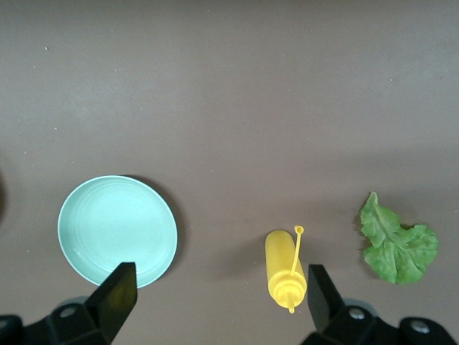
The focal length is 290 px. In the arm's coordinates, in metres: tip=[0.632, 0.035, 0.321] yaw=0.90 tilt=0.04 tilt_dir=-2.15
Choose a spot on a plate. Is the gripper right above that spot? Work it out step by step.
Plate: at (115, 220)
Spot straight below the gripper: (242, 177)
Offset right in the picture ≈ -0.216 m
Offset up in the picture ≈ -0.072 m
Picture right, in the arm's axes = (cos(yaw), sin(yaw)) = (cos(0.90), sin(0.90)) = (0.622, 0.783)
Picture up, in the arm's axes = (-sin(yaw), cos(yaw)) = (-0.783, 0.622)
Move = offset right × picture right + offset up × picture up = -0.216 × (0.622, 0.783) + (-0.072) × (-0.783, 0.622) = (-0.078, -0.214) m
Goal = tip + move = (0.632, 0.035) + (-0.078, -0.214) = (0.554, -0.179) m
Distance to move = √((-0.078)² + (-0.214)²) = 0.228 m
Lined up (within 0.02 m)? 0.228 ≥ 0.02, so no
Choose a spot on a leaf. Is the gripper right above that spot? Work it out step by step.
Leaf: at (401, 253)
Spot straight below the gripper: (242, 177)
Offset right in the picture ≈ 0.261 m
Offset up in the picture ≈ -0.128 m
Picture right, in the arm's axes = (cos(yaw), sin(yaw)) = (cos(0.90), sin(0.90)) = (0.622, 0.783)
Picture up, in the arm's axes = (-sin(yaw), cos(yaw)) = (-0.783, 0.622)
Move = offset right × picture right + offset up × picture up = 0.261 × (0.622, 0.783) + (-0.128) × (-0.783, 0.622) = (0.263, 0.125) m
Goal = tip + move = (0.632, 0.035) + (0.263, 0.125) = (0.895, 0.160) m
Distance to move = √(0.263² + 0.125²) = 0.291 m
Lined up (within 0.02 m)? 0.291 ≥ 0.02, so no
